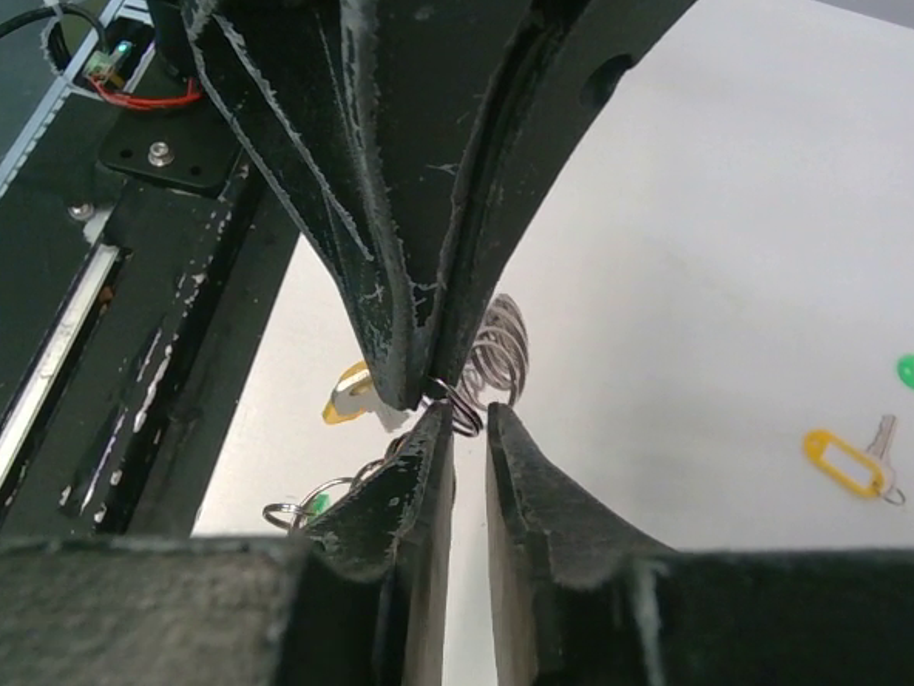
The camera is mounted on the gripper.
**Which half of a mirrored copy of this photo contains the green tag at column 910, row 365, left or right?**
Left.

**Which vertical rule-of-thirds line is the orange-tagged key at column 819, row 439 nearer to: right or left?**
Right.

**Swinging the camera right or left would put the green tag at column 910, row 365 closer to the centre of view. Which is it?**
Right.

